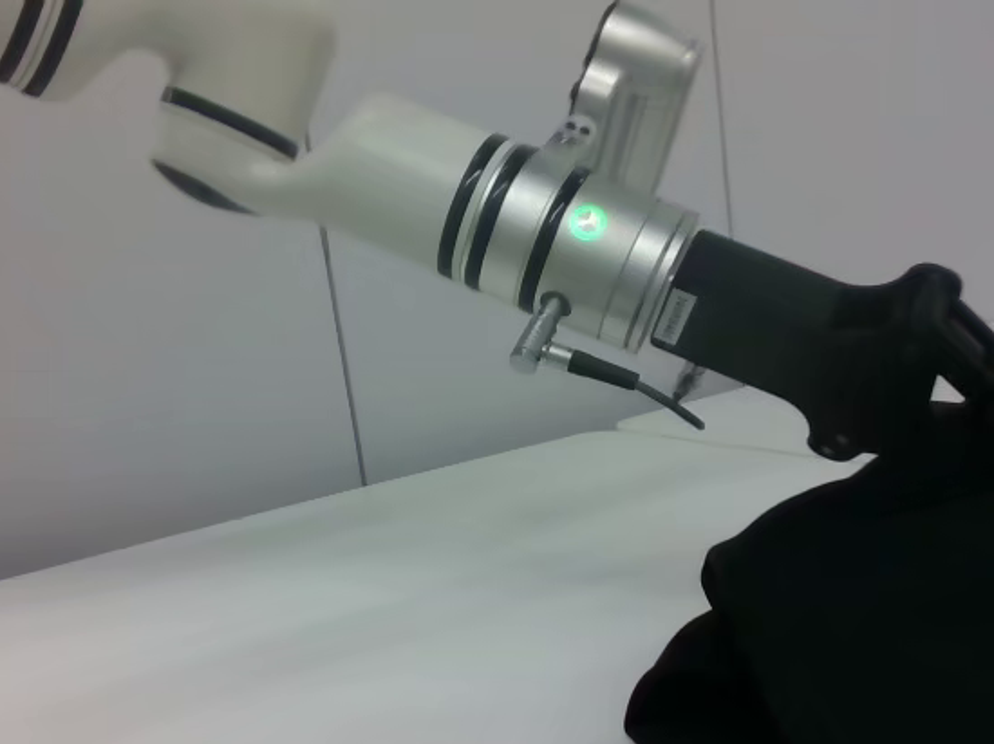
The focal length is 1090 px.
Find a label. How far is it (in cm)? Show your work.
Pixel: (678, 307)
Opposite edges: (664, 341), (685, 293)
Apparent size = √((685 - 664)² + (341 - 293)²) = 52 px
Real size ≈ 2.1 cm
Depth = focal length × real size / apparent size = 1090 × 2.1 / 52 = 44.0 cm
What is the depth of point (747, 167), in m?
1.05
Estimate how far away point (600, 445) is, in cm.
88.1
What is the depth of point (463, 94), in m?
0.92
